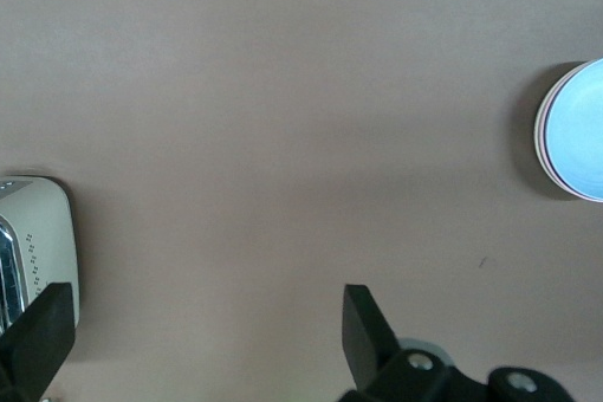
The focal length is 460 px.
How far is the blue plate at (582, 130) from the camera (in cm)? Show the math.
Actual size ≈ 16.5 cm
Edges: (578, 73), (578, 193)
Size in pixels = 193 - 73 = 120 px
Distance from the camera = focal length × actual size / size in pixels = 460 × 16.5 / 120 = 63.2 cm
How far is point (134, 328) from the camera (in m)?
0.698
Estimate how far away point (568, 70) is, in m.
0.649
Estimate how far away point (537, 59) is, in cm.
64.6
